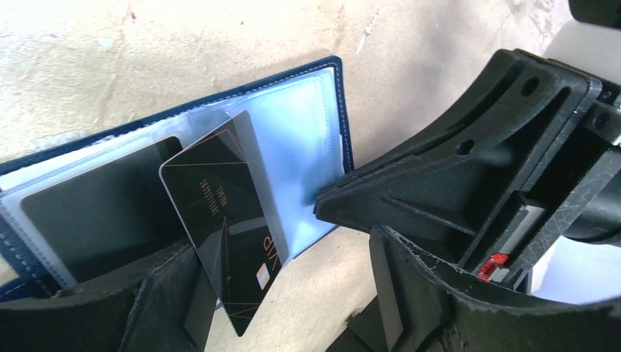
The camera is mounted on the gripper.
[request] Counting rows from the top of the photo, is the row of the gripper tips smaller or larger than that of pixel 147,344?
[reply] smaller
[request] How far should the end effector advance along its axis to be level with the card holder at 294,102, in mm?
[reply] 57 millimeters
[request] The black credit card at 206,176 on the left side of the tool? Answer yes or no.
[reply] yes
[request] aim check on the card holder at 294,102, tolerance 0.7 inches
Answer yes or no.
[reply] no
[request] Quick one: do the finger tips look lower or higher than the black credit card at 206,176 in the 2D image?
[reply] lower
